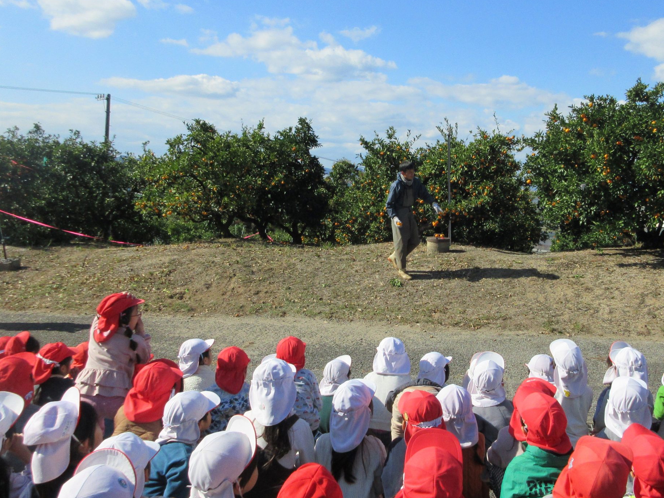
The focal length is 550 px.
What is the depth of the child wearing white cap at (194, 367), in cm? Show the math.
Endpoints: (196, 338), (196, 390)
True size ≈ 39.7 cm
Apparent size = 390 - 338 = 52 px
Distance = focal length × true size / apparent size = 550 × 39.7 / 52 = 419.9 cm
